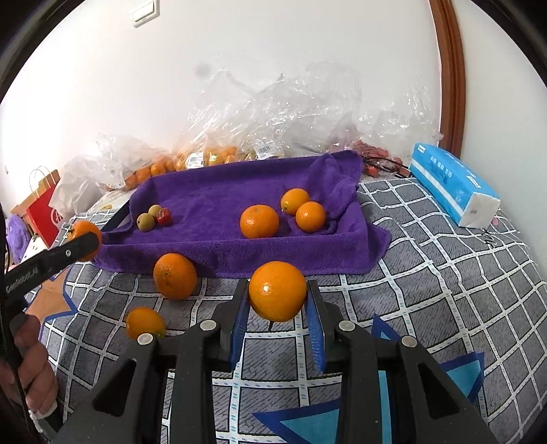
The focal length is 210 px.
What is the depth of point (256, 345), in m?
0.135
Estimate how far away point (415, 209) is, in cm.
23.6
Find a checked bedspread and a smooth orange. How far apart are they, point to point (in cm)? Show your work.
Checked bedspread: at (444, 273), depth ~ 15.1 cm
Smooth orange: at (278, 290), depth ~ 10.1 cm
Gap in the image plane ~ 15.9 cm
Depth gap = 15.1 - 10.1 = 5.0 cm
Straight-line distance = sqrt(gap in the image plane**2 + depth gap**2) = sqrt(15.9**2 + 5.0**2) = 16.7 cm
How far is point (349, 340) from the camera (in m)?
0.068
